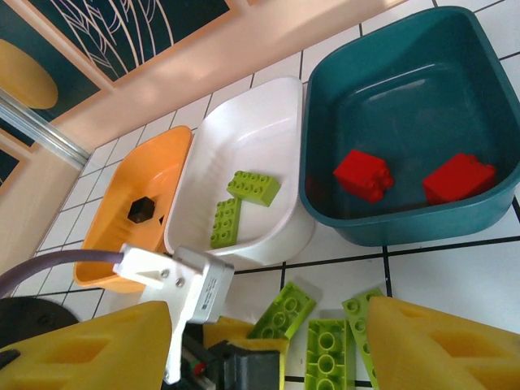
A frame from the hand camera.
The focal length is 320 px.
Operator: Compared with the left side of the image, does the right side show less or more of the teal tray seen at x=418, y=93?
a) less
b) more
Robot: b
Operator: If the wrist turned the camera toward the teal tray seen at x=418, y=93, would it be turning left or right?
a) left
b) right
Robot: b
